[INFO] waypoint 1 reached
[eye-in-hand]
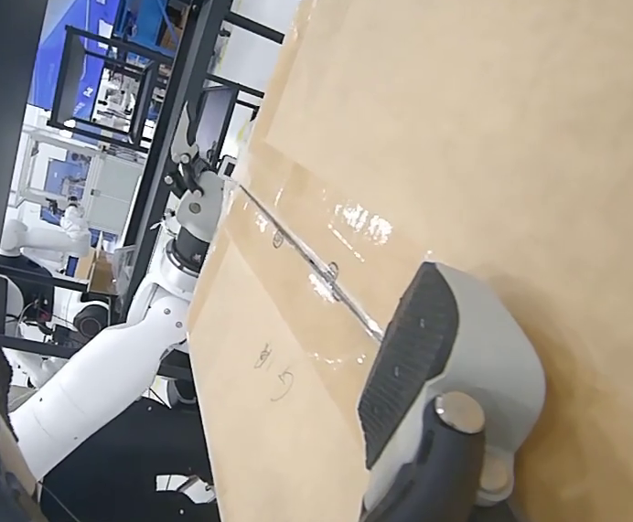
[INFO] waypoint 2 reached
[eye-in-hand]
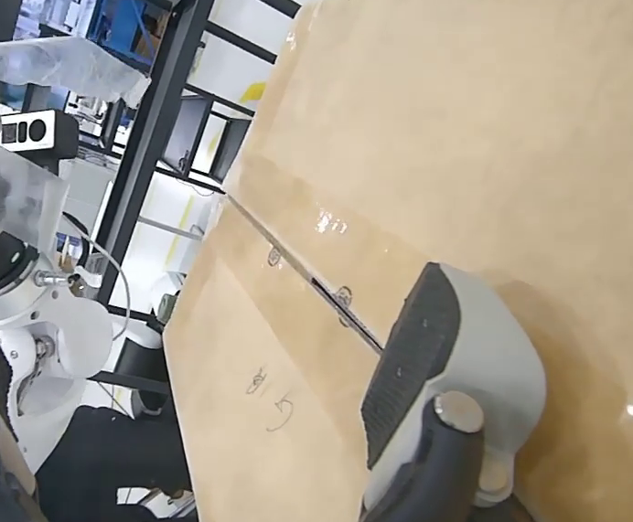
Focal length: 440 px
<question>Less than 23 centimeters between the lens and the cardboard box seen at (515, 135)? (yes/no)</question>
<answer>Yes</answer>
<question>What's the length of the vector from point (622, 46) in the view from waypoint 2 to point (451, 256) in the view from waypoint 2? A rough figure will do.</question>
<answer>6 centimeters</answer>
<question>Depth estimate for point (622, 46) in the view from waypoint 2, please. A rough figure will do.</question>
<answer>10 centimeters</answer>
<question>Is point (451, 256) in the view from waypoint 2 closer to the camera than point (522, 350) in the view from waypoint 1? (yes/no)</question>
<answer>No</answer>
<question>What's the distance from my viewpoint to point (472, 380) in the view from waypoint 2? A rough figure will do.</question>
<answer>8 centimeters</answer>
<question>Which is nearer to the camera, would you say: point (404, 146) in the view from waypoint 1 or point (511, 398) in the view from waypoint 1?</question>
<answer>Point (511, 398) in the view from waypoint 1</answer>
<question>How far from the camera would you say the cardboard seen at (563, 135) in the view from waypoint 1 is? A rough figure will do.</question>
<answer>10 centimeters</answer>
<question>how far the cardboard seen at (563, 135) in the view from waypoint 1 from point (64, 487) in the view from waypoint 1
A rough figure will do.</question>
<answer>93 centimeters</answer>
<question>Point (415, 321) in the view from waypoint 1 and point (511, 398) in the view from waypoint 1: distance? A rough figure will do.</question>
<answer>2 centimeters</answer>
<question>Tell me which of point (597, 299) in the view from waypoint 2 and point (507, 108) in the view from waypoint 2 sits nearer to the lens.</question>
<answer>Point (597, 299) in the view from waypoint 2</answer>
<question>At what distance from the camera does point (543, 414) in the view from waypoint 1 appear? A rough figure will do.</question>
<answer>10 centimeters</answer>
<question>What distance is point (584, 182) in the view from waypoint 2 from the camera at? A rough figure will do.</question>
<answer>10 centimeters</answer>
